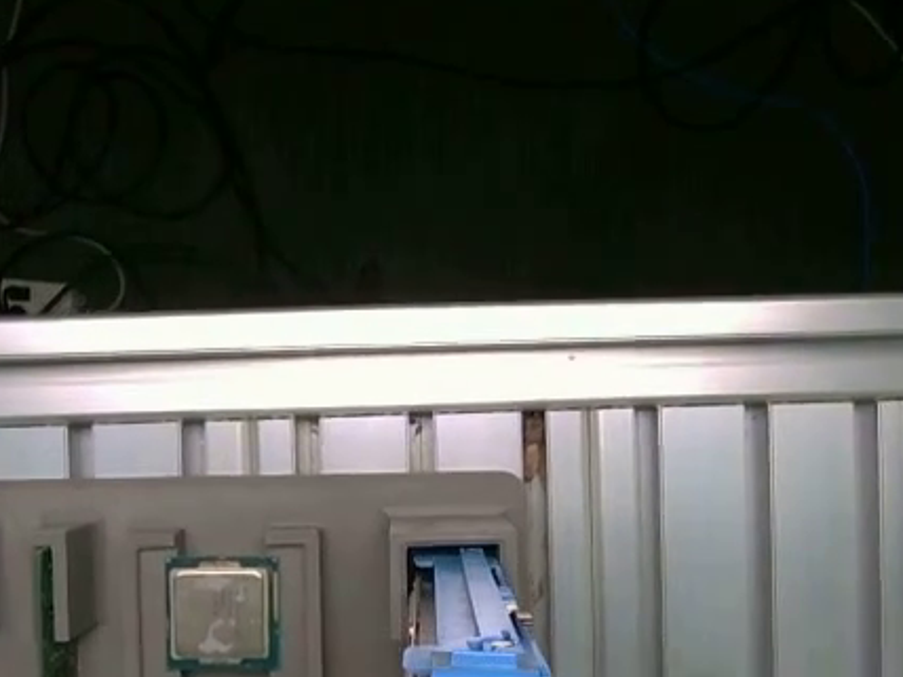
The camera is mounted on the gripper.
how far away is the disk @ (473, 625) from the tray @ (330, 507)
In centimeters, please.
12.2 cm
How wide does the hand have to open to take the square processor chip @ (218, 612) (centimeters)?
3.6 cm
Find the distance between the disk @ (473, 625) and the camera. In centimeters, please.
17.3 cm
